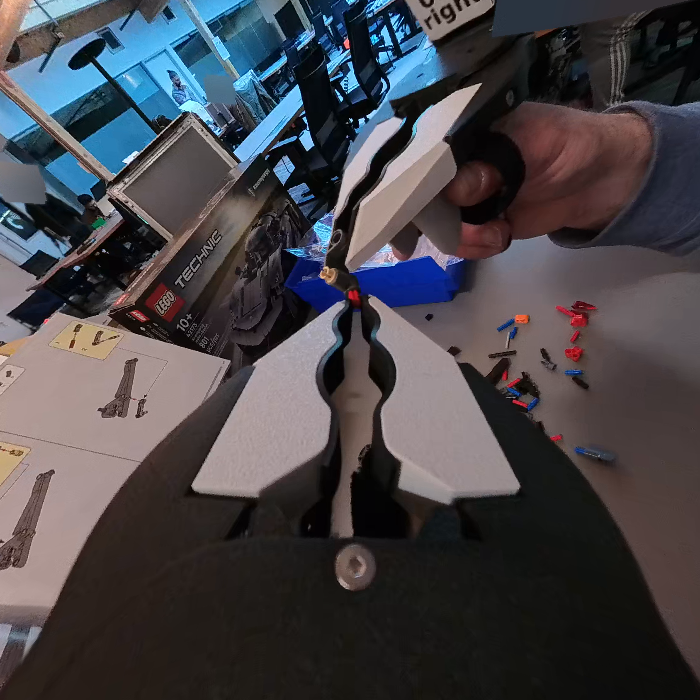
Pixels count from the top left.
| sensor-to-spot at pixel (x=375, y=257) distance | 508 millimetres |
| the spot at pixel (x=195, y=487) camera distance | 66 millimetres |
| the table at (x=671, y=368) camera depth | 312 millimetres |
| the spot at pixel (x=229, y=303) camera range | 533 millimetres |
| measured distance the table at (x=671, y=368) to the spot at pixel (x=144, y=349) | 539 millimetres |
